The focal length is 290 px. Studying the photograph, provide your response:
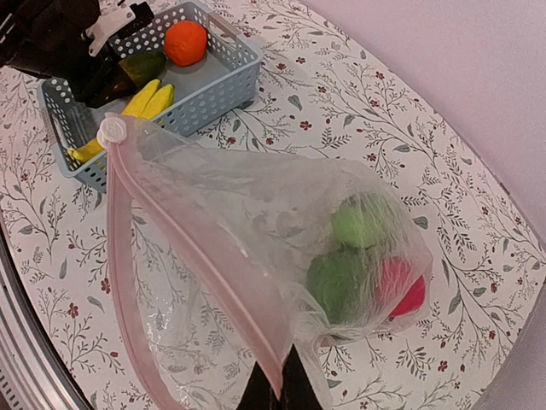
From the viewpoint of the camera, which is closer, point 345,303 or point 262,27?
point 345,303

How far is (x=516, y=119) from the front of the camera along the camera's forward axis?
0.34 metres

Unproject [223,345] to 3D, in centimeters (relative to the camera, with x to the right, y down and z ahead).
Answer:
(-5.9, 16.5, 30.6)

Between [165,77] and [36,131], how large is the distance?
25.5cm

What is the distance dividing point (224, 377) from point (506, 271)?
1.483 ft

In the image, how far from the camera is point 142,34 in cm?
38.8

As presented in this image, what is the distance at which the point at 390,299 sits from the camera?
0.958ft

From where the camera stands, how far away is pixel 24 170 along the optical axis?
1.158ft

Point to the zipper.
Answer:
(188, 256)

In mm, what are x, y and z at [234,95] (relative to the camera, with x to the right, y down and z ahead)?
(-55, -148, 380)

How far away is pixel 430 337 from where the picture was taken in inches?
12.68

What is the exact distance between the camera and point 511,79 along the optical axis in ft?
1.02

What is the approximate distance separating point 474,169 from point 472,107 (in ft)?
0.36

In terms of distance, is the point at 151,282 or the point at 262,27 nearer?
the point at 151,282

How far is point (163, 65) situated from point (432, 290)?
53.1 cm

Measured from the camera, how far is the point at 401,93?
459mm

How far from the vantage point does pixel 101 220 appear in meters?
0.34

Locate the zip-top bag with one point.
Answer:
(256, 231)

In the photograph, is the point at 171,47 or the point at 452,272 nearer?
the point at 452,272
